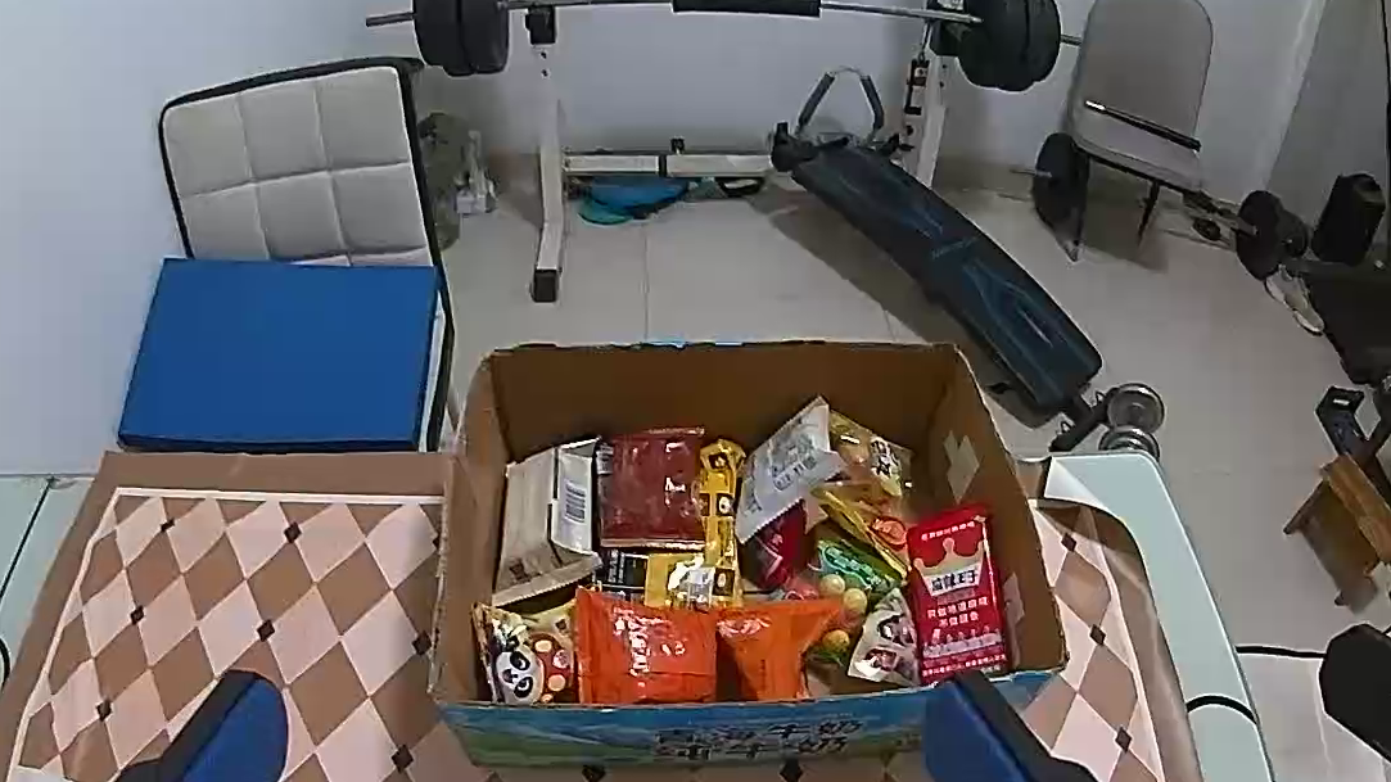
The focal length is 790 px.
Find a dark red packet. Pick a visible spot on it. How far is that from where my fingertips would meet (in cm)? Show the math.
Where the fingertips would meet: pixel (600, 651), depth ≈ 13.1 cm
Dark red packet: pixel (654, 487), depth ≈ 51.4 cm
Forward = object depth - fingertip depth = 51.4 - 13.1 = 38.3 cm
Right of the fingertips ≈ 3.5 cm
Down from the fingertips ≈ -0.8 cm
Total distance = √(forward² + right² + down²) = √(38.3² + 3.5² + (-0.8)²) = 38.5 cm
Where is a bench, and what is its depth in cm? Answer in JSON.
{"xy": [949, 275], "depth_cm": 165.3}
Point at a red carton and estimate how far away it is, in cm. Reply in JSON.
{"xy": [956, 590], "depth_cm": 45.3}
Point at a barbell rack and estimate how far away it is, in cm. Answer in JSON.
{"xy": [725, 3], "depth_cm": 155.6}
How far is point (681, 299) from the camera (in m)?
1.906
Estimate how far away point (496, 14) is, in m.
1.566
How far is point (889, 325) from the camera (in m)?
1.811
